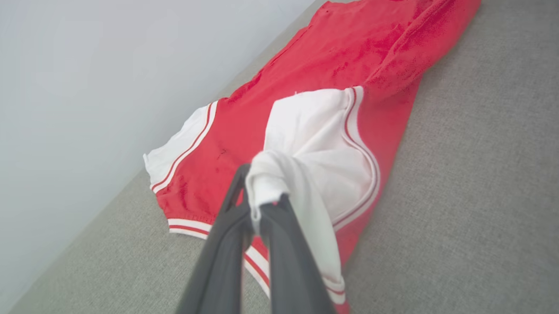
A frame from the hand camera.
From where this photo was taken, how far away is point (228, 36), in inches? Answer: Roughly 24.3 in from the viewpoint.
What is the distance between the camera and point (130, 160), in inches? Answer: About 22.0 in.
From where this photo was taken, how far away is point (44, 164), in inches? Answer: 17.8 in or so.
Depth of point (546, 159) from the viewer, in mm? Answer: Close to 194 mm.
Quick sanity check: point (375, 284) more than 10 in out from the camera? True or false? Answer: false
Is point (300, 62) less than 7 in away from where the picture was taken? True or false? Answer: false
